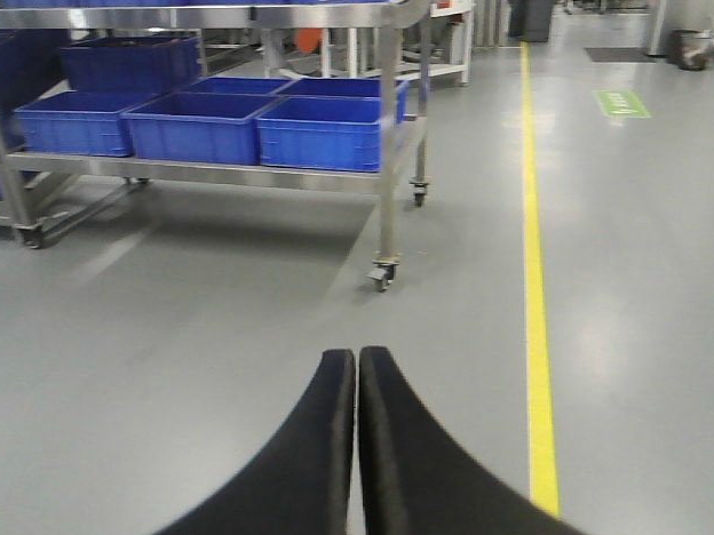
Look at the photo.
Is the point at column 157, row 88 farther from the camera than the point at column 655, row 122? No
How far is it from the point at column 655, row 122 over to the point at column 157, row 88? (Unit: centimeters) 302
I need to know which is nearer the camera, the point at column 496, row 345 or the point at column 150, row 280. point at column 496, row 345
